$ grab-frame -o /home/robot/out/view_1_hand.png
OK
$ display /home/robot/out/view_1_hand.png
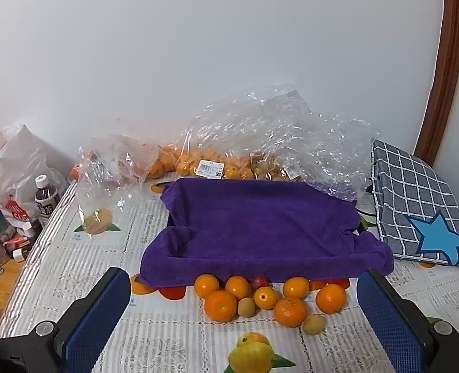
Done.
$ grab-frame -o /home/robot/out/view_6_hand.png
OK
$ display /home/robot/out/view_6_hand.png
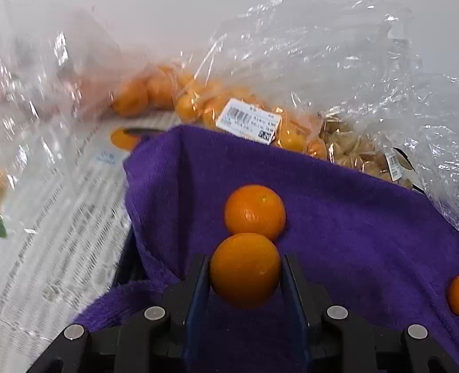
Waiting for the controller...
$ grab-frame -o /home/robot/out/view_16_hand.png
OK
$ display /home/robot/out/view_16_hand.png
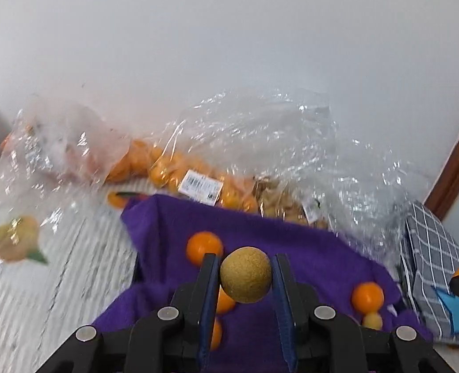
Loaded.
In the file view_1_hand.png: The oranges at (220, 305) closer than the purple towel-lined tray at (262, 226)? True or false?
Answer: True.
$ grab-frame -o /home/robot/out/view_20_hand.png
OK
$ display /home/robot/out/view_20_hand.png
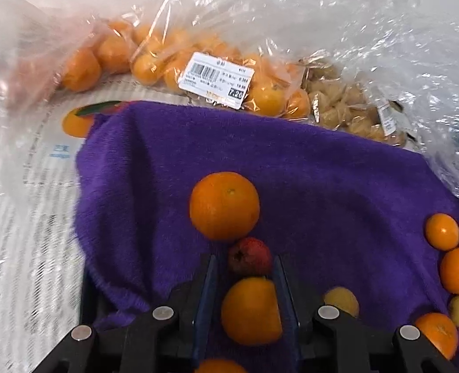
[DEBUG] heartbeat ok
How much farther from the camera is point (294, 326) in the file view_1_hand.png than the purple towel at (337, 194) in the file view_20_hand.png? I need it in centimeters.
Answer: 10.0
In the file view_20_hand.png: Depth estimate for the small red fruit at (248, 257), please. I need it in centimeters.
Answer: 14.2
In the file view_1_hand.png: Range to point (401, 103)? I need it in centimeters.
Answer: 64.4
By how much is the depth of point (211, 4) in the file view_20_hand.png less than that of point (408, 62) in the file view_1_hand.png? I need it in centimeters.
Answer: 36.8
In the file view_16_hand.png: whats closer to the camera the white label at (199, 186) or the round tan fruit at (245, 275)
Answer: round tan fruit
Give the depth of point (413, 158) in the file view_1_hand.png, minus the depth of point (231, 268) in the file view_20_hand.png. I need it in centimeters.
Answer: 44.0
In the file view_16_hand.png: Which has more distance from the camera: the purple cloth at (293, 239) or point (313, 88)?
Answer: point (313, 88)
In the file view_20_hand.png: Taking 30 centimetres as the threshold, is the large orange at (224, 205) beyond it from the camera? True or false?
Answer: False.
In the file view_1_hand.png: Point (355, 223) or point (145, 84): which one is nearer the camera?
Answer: point (355, 223)
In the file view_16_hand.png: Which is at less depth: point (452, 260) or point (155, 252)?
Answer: point (155, 252)
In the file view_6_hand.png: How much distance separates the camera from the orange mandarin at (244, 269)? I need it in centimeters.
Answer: 10.9
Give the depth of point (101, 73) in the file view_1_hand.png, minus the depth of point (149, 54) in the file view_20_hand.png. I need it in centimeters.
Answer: 34.8
